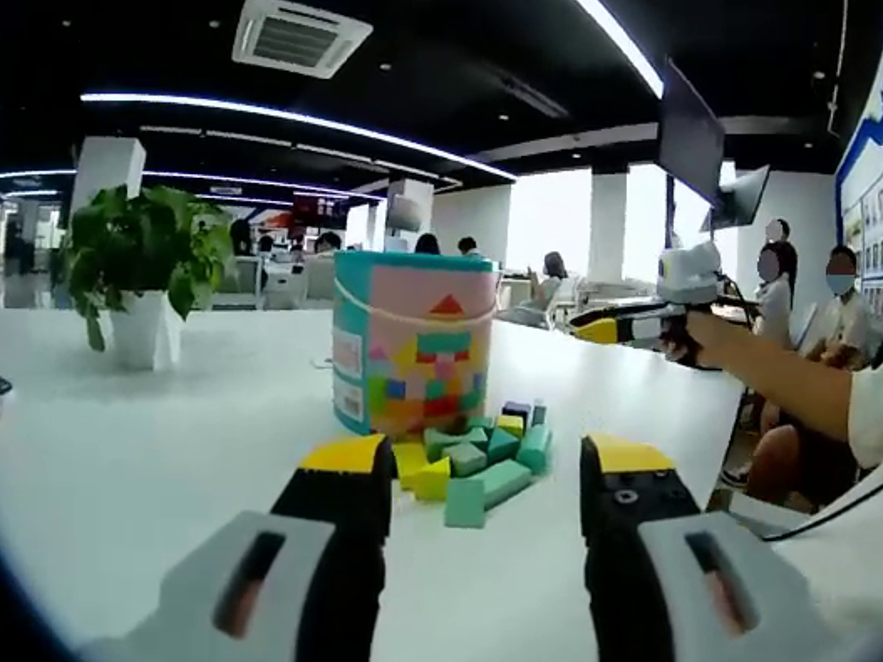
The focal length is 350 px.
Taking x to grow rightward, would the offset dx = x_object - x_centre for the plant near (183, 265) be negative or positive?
negative
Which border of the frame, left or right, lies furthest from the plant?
right
